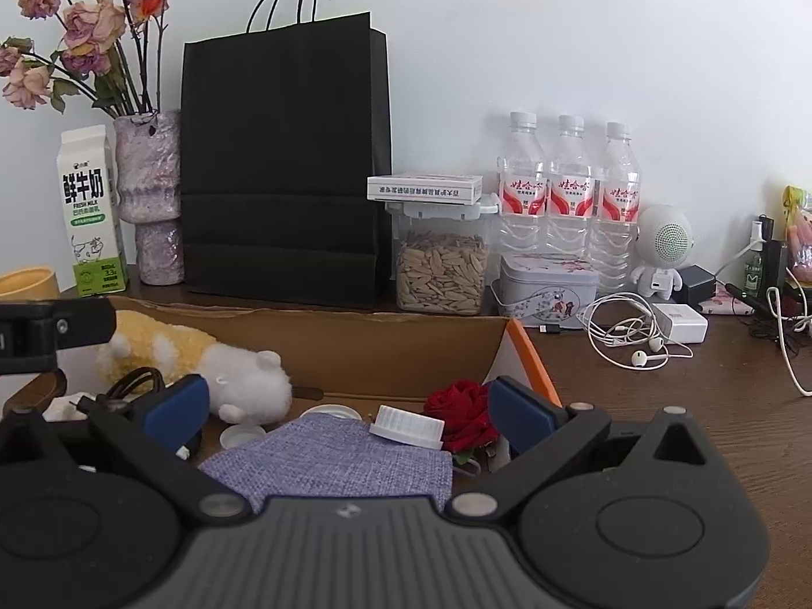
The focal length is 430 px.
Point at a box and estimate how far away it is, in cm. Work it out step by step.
Pixel: (443, 242)
Edge pixels: (396, 262), (488, 254)
Span in pixels = √((488 − 396)² + (262 − 254)²) = 92 px
Real span ≈ 9.9 cm
Distance from the camera = focal length × real span ÷ span in pixels = 430 × 9.9 ÷ 92 = 46.3 cm
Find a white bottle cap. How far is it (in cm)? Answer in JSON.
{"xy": [395, 424], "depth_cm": 21.2}
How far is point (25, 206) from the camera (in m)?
0.745
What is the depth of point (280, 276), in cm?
50.0
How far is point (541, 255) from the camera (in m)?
0.457
